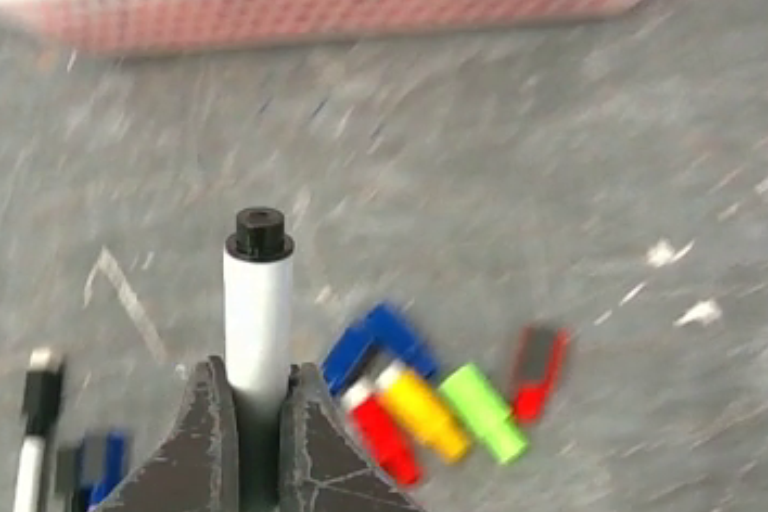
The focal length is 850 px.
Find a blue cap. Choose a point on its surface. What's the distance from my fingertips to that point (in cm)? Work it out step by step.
Where the fingertips would meet: at (264, 391), depth ≈ 14.9 cm
Blue cap: at (385, 324), depth ≈ 31.8 cm
Ahead = object depth − fingertip depth = 31.8 − 14.9 = 16.9 cm
Right of the fingertips ≈ 4.3 cm
Down from the fingertips ≈ -0.6 cm
Straight-line distance = √(ahead² + right² + down²) = √(16.9² + 4.3² + (-0.6)²) = 17.4 cm
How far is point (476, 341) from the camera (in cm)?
31.5
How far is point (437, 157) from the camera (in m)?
0.348
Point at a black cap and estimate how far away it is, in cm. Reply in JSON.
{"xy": [259, 239], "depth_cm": 11.3}
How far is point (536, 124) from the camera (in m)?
0.335
